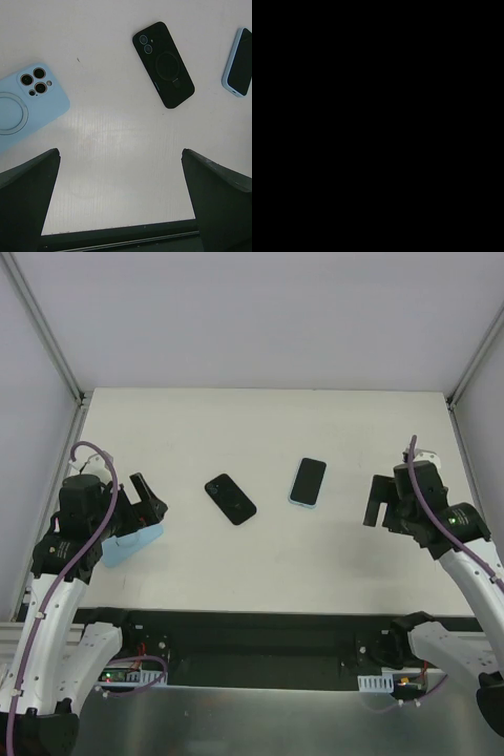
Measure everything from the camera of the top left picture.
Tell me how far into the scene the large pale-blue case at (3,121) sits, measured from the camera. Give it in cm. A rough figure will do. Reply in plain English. Approximately 26 centimetres.
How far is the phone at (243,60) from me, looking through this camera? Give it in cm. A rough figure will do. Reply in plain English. That's 46 centimetres.
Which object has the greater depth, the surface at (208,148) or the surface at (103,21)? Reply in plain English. the surface at (208,148)
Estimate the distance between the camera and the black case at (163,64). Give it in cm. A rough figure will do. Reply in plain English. It's 37 centimetres away.
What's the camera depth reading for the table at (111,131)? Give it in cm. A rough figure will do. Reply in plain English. Looks like 34 centimetres.
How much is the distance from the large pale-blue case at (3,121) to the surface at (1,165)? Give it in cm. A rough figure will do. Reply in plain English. Around 6 centimetres.
